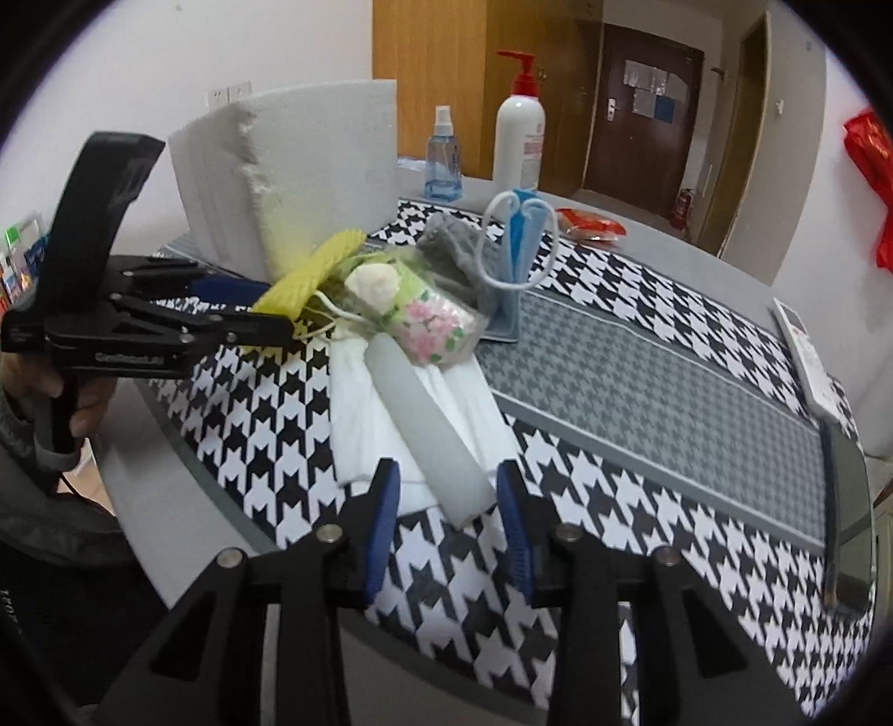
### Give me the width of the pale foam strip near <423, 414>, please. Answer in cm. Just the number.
2.1

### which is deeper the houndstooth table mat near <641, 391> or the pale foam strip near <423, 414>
houndstooth table mat

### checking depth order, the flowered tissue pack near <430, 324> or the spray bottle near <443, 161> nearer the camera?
flowered tissue pack

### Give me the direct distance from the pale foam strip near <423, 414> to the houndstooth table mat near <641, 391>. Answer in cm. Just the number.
13.2

